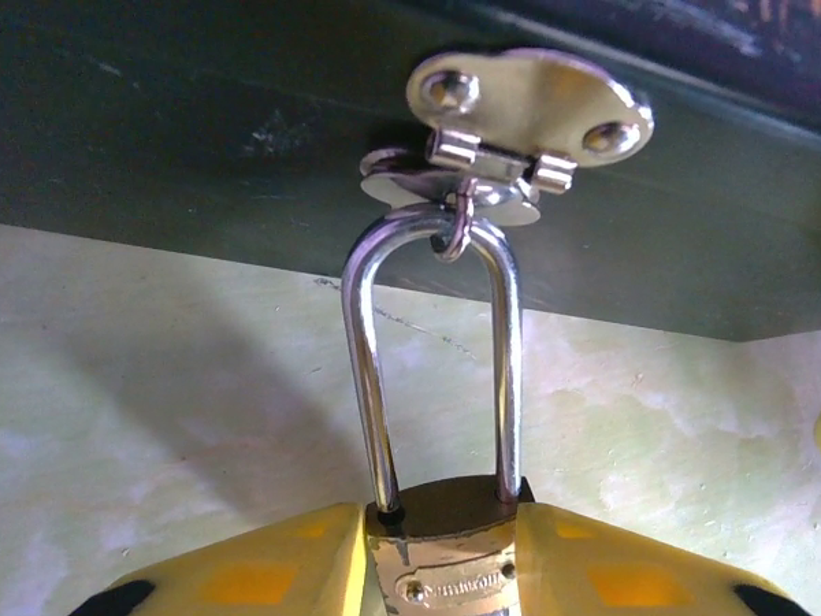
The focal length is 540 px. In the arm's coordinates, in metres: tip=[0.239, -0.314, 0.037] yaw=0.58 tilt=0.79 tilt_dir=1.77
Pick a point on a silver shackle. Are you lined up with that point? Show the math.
Silver shackle: pixel (368, 370)
Going straight down, the gripper lands at: (437, 495)
Error right in the picture ≈ -0.016 m
Error up in the picture ≈ 0.020 m
Picture right, in the arm's axes = (cos(yaw), sin(yaw)) = (cos(0.58), sin(0.58)) = (0.836, 0.548)
Picture up, in the arm's axes = (-sin(yaw), cos(yaw)) = (-0.548, 0.836)
Move = error right × picture right + error up × picture up = -0.016 × (0.836, 0.548) + 0.020 × (-0.548, 0.836) = (-0.024, 0.008) m
New position = tip + move = (0.239, -0.314) + (-0.024, 0.008) = (0.215, -0.306) m
Length of the move = √((-0.024)² + 0.008²) = 0.025 m
Lined up (within 0.02 m)? 0.025 ≥ 0.02, so no
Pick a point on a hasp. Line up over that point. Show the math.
Hasp: pixel (530, 110)
Going straight down, the gripper lands at: (437, 495)
Error right in the picture ≈ -0.009 m (as if seen from straight overhead; perspective puts the point's pixel right of the landing spot)
Error up in the picture ≈ 0.042 m
Picture right, in the arm's axes = (cos(yaw), sin(yaw)) = (cos(0.58), sin(0.58)) = (0.836, 0.548)
Picture up, in the arm's axes = (-sin(yaw), cos(yaw)) = (-0.548, 0.836)
Move = error right × picture right + error up × picture up = -0.009 × (0.836, 0.548) + 0.042 × (-0.548, 0.836) = (-0.031, 0.030) m
New position = tip + move = (0.239, -0.314) + (-0.031, 0.030) = (0.208, -0.284) m
Length of the move = √((-0.031)² + 0.030²) = 0.043 m
Lined up already (within 0.02 m)? 0.043 ≥ 0.02, so no
